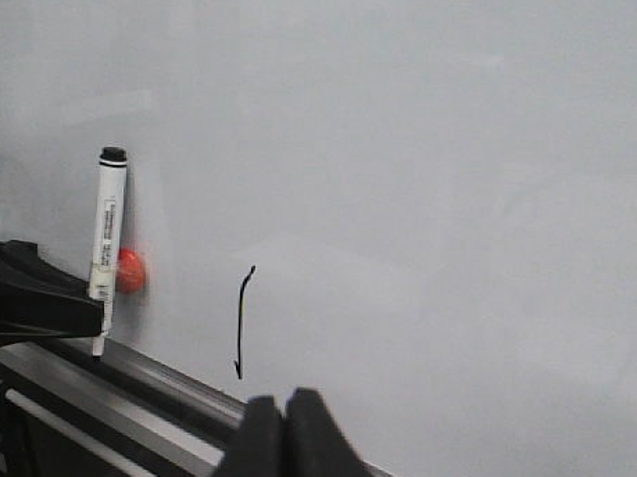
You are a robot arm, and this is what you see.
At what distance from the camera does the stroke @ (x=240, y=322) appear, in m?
0.38 meters
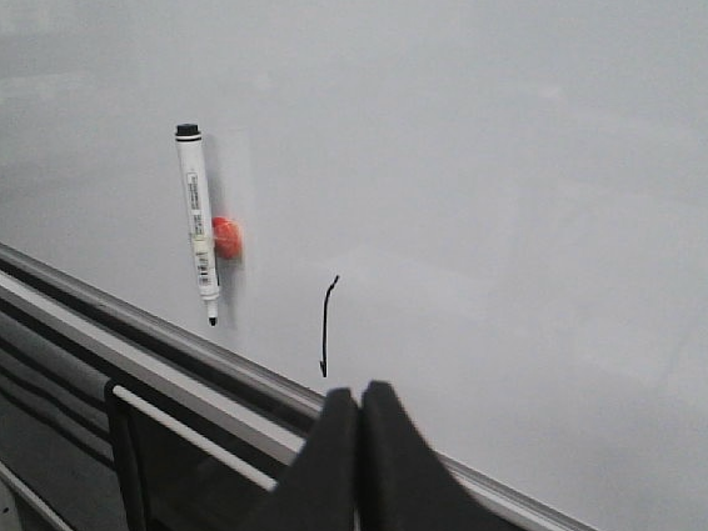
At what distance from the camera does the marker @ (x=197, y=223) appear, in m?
0.40 meters
